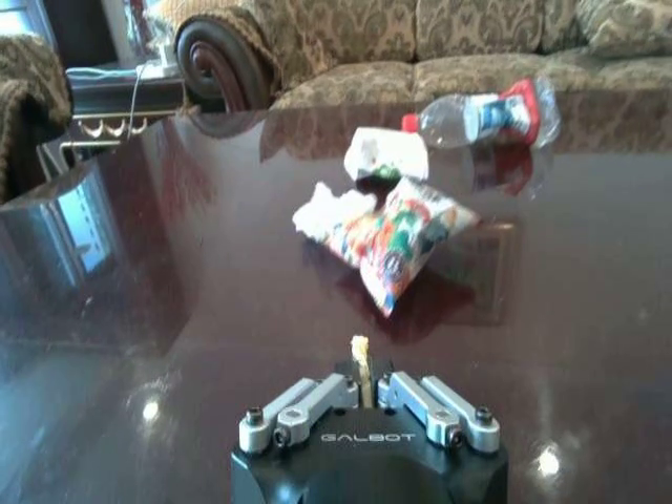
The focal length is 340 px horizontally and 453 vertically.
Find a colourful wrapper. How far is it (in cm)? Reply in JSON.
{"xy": [404, 236], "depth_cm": 27.9}
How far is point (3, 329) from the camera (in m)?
0.316
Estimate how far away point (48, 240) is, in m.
0.434
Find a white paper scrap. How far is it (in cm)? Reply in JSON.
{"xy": [386, 155], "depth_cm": 44.6}
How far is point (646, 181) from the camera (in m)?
0.414
